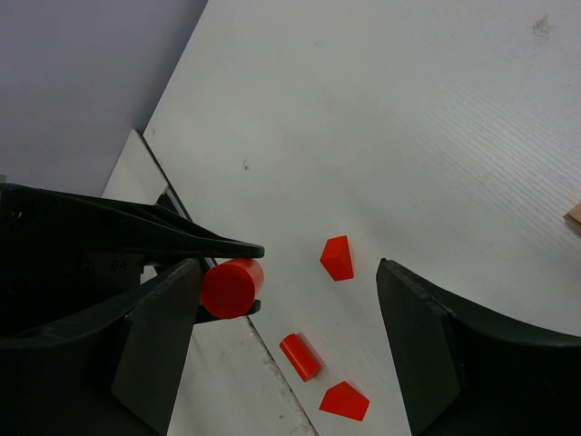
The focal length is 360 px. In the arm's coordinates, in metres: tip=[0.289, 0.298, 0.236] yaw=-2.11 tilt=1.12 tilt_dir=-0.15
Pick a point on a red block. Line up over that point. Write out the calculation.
Red block: at (336, 258)
Where the gripper would land: (447, 263)
Error right in the image ≈ -0.106 m
Error up in the image ≈ 0.006 m
Image right, in the arm's axes = (cos(yaw), sin(yaw)) = (cos(-2.11), sin(-2.11)) = (-0.513, -0.858)
Image up, in the arm's axes = (-sin(yaw), cos(yaw)) = (0.858, -0.513)
Move = error right * image right + error up * image up = -0.106 * (-0.513, -0.858) + 0.006 * (0.858, -0.513) = (0.060, 0.088) m
New position = tip + move = (0.289, 0.298) + (0.060, 0.088) = (0.349, 0.386) m
Length of the move = sqrt(0.060^2 + 0.088^2) = 0.107 m
Lined up before moving (within 0.02 m)? 0.107 >= 0.02, so no
